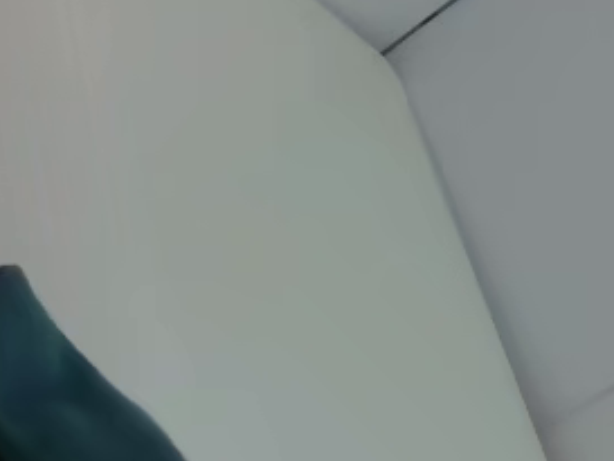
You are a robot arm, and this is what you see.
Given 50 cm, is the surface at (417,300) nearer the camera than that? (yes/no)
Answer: No
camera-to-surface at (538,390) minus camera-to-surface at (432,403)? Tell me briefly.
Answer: 14.9 cm farther.
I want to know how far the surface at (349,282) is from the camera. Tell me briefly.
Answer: It's about 88.6 cm away.
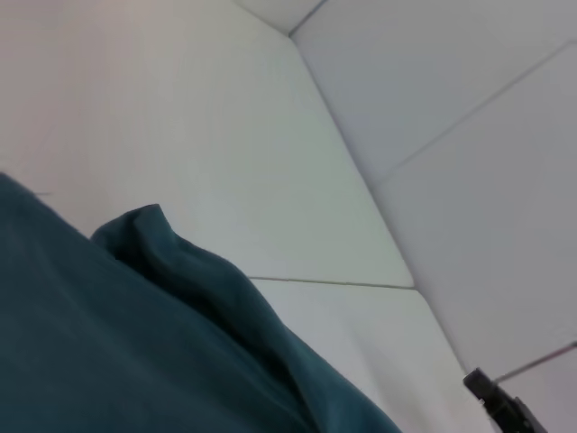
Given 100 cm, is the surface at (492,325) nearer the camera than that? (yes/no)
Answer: Yes
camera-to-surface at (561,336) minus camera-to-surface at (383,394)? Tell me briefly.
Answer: 11.1 cm farther.
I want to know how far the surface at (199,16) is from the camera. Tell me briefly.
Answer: It's about 87.8 cm away.
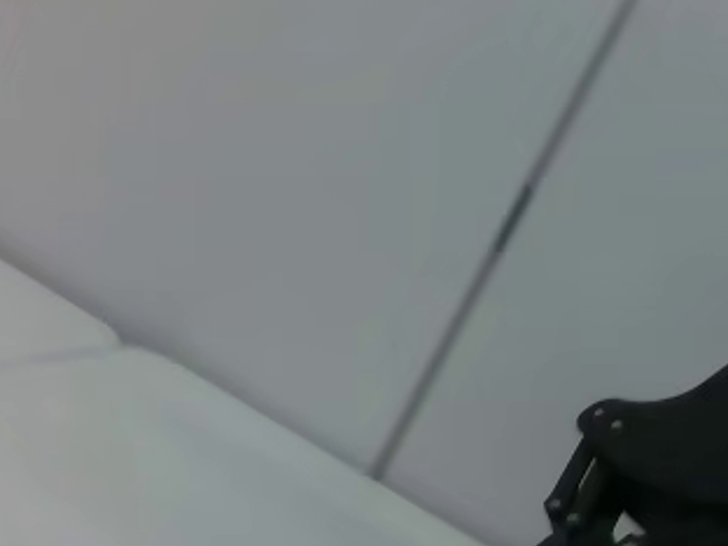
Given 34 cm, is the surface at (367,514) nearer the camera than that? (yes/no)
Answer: No
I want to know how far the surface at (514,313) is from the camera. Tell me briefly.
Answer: It's about 82.8 cm away.
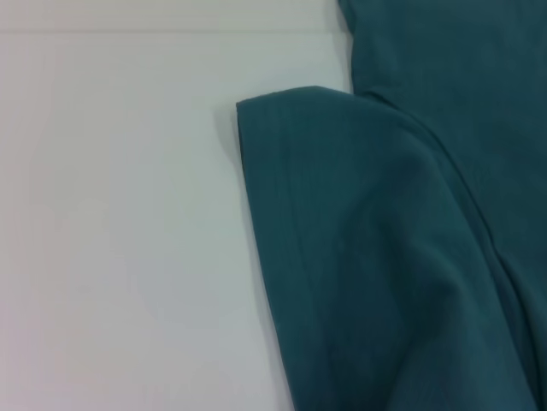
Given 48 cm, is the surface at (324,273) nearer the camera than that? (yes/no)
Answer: Yes
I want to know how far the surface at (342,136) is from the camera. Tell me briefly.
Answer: It's about 27.2 cm away.
